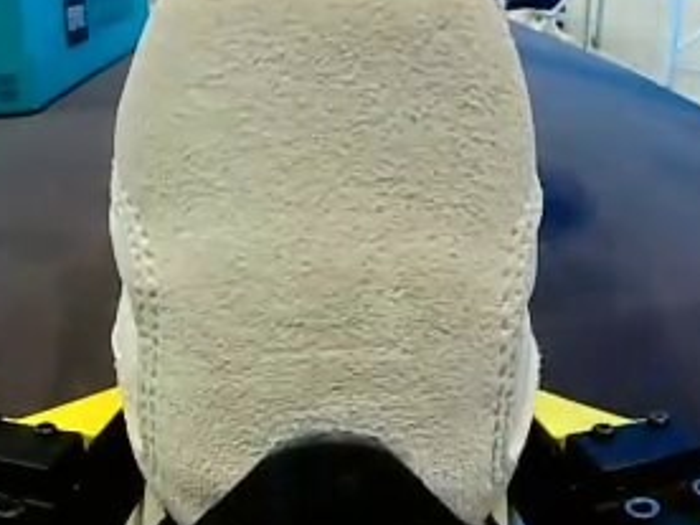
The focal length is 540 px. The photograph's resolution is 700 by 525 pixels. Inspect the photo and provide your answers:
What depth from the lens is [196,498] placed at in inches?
2.76

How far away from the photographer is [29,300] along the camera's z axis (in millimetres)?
184

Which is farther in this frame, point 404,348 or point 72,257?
point 72,257

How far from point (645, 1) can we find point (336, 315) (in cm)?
413.5

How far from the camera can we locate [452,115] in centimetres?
6.3

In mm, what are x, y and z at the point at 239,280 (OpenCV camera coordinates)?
(-14, 2, 66)

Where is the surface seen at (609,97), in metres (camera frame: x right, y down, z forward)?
(0.251, -0.149, 0.452)

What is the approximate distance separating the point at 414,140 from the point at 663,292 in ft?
0.60

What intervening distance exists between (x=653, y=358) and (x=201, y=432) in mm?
157

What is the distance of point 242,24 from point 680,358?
17.8cm

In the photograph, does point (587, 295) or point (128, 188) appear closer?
point (128, 188)

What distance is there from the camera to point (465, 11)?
0.206ft

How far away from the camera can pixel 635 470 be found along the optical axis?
69mm

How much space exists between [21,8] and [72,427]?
0.41 meters

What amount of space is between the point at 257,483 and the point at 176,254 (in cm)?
3.1

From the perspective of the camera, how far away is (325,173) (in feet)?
0.21

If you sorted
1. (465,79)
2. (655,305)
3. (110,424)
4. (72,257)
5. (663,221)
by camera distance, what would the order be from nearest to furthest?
(465,79), (110,424), (655,305), (72,257), (663,221)

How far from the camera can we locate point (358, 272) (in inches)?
2.59

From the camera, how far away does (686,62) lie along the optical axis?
282.7 centimetres

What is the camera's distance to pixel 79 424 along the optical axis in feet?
0.28

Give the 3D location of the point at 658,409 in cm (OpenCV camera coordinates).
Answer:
(9.6, 4.9, 14.5)

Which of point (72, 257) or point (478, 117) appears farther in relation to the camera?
point (72, 257)

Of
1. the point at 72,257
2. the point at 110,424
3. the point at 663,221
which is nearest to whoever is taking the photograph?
the point at 110,424
